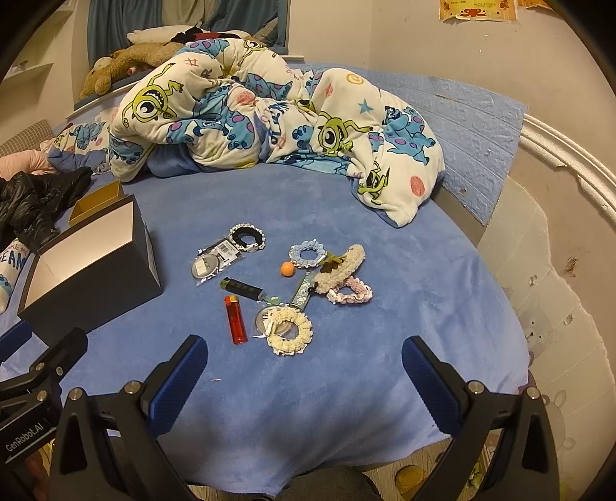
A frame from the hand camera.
Along the viewing direction, how far away is the cream scrunchie at (281, 313)? Answer: 0.321 metres
What's the cream scrunchie at (281, 313)'s width? Answer: 0.062 metres
Distance of the cream scrunchie at (281, 313) relative to the orange ball at (287, 268)? Answer: 0.090 metres
Which of the orange ball and the red lighter is at the front, depth-wise? Answer: the red lighter
